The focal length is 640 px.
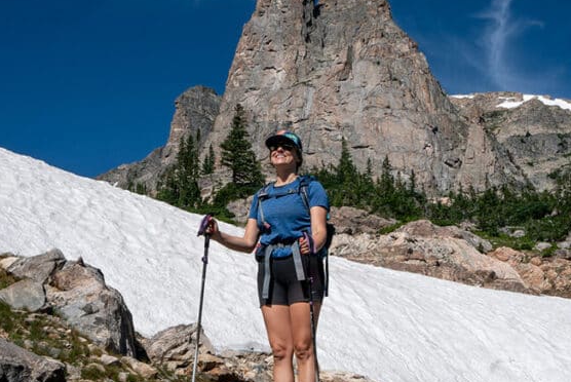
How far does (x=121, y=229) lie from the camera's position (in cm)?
2475

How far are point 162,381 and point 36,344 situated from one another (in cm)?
262

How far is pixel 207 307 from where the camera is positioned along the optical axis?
2030 centimetres

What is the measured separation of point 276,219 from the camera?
6501 millimetres

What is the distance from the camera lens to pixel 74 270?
17106 millimetres

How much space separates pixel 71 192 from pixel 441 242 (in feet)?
89.5

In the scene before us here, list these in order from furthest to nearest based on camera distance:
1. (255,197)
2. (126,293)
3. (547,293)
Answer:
(547,293)
(126,293)
(255,197)

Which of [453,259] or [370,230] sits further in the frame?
[370,230]

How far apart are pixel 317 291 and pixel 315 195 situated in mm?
982

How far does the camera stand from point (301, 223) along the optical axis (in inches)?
254

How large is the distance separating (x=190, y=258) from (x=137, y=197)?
6.38m

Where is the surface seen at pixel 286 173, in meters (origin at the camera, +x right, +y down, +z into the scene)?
(0.02, -0.18, 6.69)

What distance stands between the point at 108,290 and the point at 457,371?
490 inches

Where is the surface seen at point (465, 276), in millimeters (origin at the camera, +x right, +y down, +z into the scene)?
(11308, 5368, 39013)

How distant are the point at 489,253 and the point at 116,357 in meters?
41.8

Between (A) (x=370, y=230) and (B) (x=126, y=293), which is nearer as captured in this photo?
(B) (x=126, y=293)

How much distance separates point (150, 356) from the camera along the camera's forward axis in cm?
1591

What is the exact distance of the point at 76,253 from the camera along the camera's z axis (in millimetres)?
21703

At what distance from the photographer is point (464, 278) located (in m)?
38.8

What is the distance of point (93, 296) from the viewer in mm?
15663

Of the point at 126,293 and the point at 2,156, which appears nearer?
the point at 126,293

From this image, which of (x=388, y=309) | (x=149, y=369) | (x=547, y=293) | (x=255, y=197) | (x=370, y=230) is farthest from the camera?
(x=370, y=230)

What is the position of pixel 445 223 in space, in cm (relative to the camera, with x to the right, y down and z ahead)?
(1864, 376, 7322)
